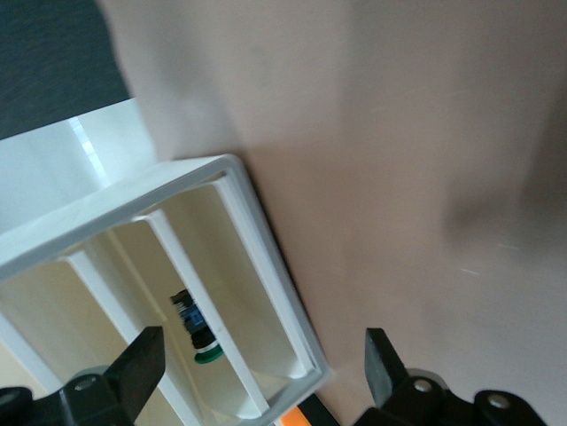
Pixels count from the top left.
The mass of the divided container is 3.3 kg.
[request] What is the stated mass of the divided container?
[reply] 3.3 kg
[request] What is the depth value of the spot located at (x=208, y=354)? In centimeters, please. Use a full sentence.
[reply] In camera coordinates, the spot located at (x=208, y=354) has a depth of 36 cm.
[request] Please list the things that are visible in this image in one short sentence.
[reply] A divided white tray, a small dark cylindrical object, two black gripper fingers and a beige surface are visible.
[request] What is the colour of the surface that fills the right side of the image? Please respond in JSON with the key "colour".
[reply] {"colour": "pinkish beige"}
[request] From where this photo was taken, how far away is the spot at pixel (x=205, y=150)? In centimeters, please. Use a full sentence.
[reply] The camera is separated from the spot at pixel (x=205, y=150) by 42 cm.
[request] Is the spot at pixel (x=66, y=368) further back in the scene than the spot at pixel (x=441, y=277)? (yes/no)
[reply] yes
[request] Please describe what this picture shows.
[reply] The picture shows a robot gripper's view of a pale compartmented container with a small cylindrical item inside, resting on a plain surface.
